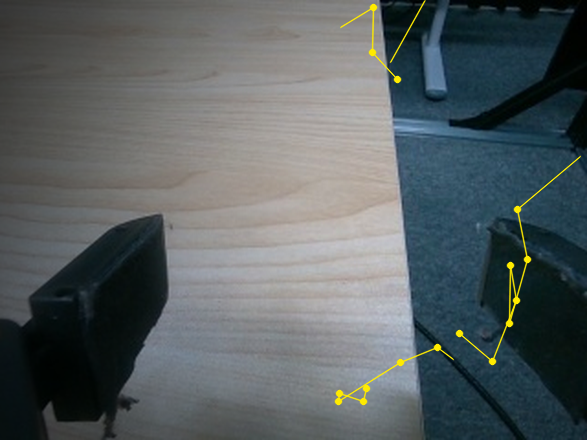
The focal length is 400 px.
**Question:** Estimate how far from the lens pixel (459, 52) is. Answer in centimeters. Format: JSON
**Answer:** {"estimate_cm": 159.1}

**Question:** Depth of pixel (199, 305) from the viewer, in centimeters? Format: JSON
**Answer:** {"estimate_cm": 14.2}

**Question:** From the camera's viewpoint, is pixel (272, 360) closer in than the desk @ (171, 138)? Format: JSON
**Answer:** {"estimate": true}

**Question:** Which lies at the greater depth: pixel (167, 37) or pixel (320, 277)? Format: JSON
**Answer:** {"estimate": "pixel (167, 37)"}

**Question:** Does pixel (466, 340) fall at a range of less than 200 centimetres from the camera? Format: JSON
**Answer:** {"estimate": true}

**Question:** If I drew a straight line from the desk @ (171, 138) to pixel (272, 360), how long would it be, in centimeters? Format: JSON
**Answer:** {"estimate_cm": 13.2}

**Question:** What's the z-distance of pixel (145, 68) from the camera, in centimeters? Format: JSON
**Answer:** {"estimate_cm": 25.8}

